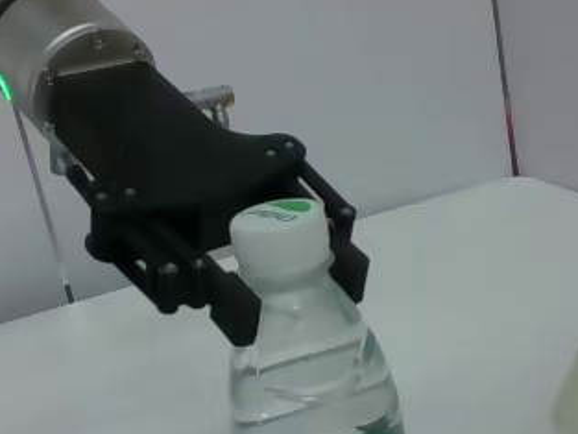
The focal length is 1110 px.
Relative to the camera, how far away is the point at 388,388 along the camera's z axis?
36.6 cm

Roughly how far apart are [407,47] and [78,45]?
1.809 feet

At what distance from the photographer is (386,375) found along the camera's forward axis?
369 millimetres

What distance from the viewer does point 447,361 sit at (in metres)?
0.664

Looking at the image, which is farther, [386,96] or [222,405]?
[386,96]

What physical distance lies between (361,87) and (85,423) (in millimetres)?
406

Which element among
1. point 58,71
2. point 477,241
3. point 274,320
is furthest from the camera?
point 477,241

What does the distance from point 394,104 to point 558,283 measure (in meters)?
0.276

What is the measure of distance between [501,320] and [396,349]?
7.1cm

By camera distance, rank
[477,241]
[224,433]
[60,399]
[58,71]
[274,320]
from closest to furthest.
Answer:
[274,320], [58,71], [224,433], [60,399], [477,241]

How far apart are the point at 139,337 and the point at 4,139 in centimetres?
21.0

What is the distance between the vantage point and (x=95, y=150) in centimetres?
40.8

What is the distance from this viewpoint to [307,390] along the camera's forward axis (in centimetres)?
35.7

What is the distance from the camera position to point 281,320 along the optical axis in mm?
356

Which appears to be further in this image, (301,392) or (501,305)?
(501,305)

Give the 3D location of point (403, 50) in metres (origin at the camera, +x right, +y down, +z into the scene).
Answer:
(0.097, -0.140, 0.957)

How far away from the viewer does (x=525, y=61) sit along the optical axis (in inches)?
37.31

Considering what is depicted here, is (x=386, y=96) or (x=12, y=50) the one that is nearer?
(x=12, y=50)

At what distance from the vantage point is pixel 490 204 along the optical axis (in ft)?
3.087

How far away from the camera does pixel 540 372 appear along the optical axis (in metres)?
0.627

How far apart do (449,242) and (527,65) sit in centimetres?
18.1

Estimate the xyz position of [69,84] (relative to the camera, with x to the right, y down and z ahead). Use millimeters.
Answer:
(-84, -51, 435)

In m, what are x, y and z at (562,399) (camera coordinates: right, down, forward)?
(0.118, 0.079, 0.476)
